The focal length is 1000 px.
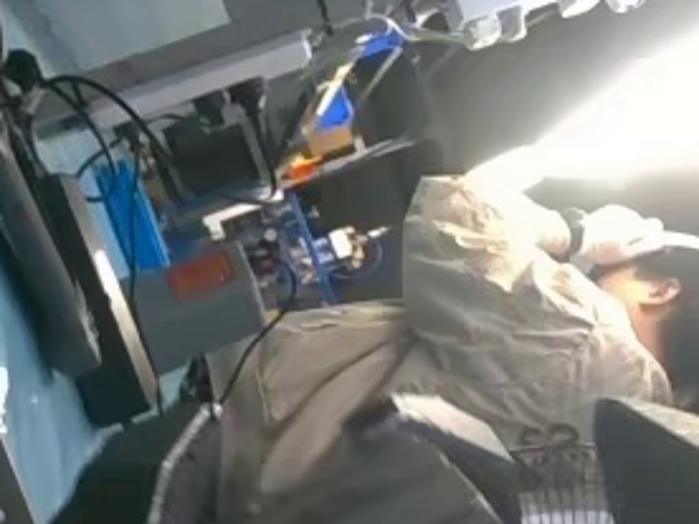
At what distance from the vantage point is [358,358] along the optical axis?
115.5cm

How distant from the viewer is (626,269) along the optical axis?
4.223ft

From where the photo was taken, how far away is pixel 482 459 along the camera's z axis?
5.16 inches

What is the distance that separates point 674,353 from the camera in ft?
4.137

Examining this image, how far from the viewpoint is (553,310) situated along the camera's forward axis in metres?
1.149

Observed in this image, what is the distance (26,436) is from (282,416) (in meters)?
0.584

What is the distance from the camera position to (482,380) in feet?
3.716

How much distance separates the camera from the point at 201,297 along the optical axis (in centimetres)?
107.5

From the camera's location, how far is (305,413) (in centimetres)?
109.2

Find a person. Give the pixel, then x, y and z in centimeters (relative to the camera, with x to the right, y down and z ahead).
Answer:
(555, 269), at (24.3, 1.1, 119.7)

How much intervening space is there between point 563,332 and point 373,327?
21.8 centimetres

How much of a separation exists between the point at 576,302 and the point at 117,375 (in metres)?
0.622

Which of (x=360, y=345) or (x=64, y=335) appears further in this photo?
(x=360, y=345)

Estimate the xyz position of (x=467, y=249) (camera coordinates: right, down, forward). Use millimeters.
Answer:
(136, -13, 1174)

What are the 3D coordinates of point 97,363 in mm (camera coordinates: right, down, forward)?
(-171, 69, 666)

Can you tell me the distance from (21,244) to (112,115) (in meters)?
0.288
